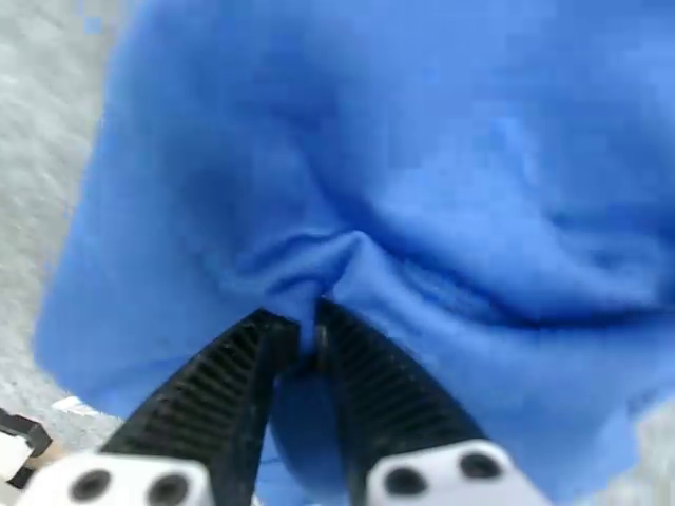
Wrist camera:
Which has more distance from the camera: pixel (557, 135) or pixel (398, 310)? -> Between pixel (398, 310) and pixel (557, 135), the greater distance from the camera belongs to pixel (398, 310).
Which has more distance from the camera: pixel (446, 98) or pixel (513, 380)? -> Between pixel (513, 380) and pixel (446, 98), the greater distance from the camera belongs to pixel (513, 380).
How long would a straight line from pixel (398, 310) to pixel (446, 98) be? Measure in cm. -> The Euclidean distance from pixel (398, 310) to pixel (446, 98) measures 5.3 centimeters.
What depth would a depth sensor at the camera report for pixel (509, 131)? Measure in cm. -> The camera is separated from pixel (509, 131) by 10.3 centimeters.
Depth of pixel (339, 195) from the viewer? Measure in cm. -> The camera sees pixel (339, 195) at a depth of 11.6 centimeters.
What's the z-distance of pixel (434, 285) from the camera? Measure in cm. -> The distance between the lens and pixel (434, 285) is 12.3 centimeters.
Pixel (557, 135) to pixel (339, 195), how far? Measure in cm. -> The segment joining pixel (557, 135) and pixel (339, 195) has a length of 4.9 centimeters.
